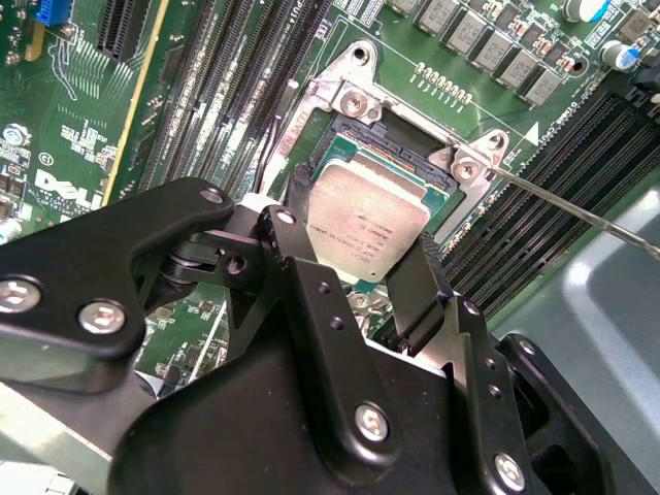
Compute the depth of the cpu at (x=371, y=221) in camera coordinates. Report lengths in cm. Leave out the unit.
14.4
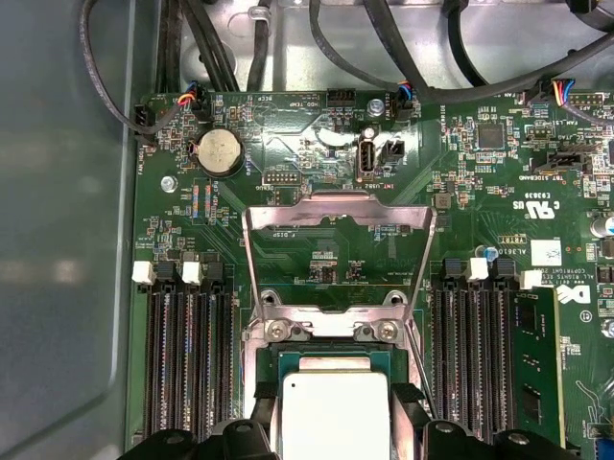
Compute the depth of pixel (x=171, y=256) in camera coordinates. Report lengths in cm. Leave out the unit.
17.1
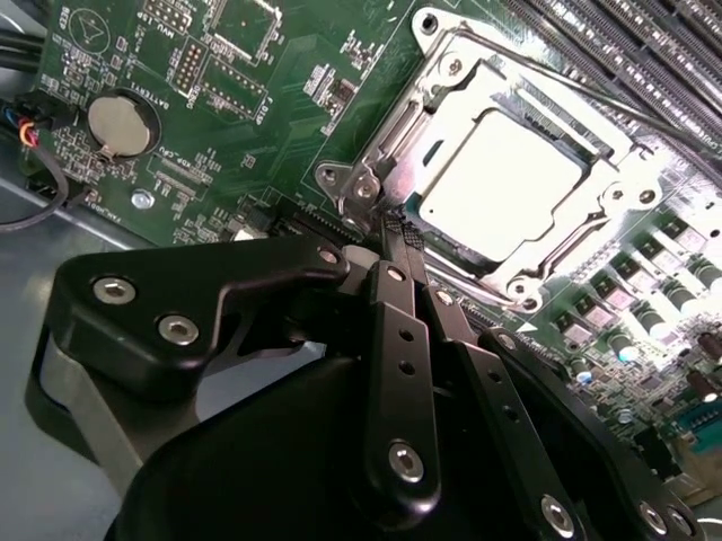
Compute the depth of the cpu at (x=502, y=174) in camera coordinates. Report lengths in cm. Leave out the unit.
14.3
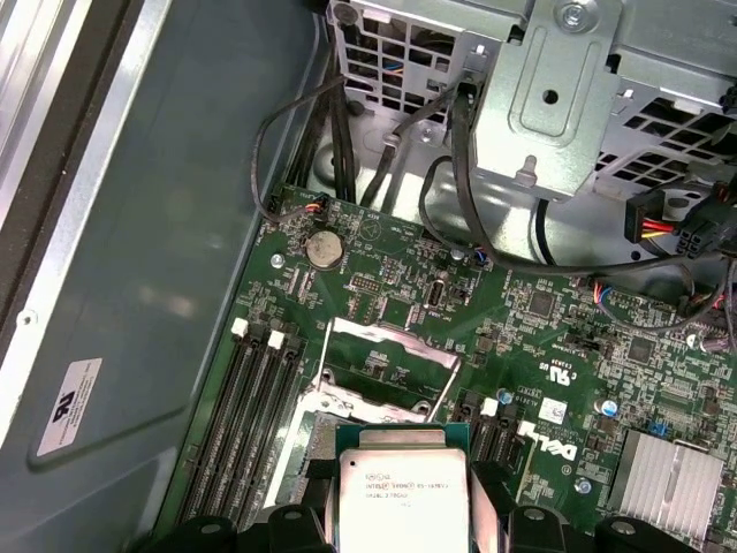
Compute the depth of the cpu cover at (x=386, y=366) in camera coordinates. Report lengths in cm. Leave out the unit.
25.0
